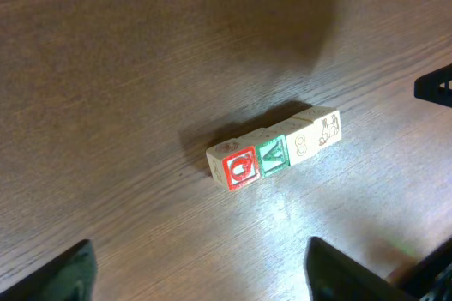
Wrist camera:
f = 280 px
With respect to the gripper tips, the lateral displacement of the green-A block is 5.9 cm to the right.
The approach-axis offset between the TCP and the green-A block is 13.6 cm.
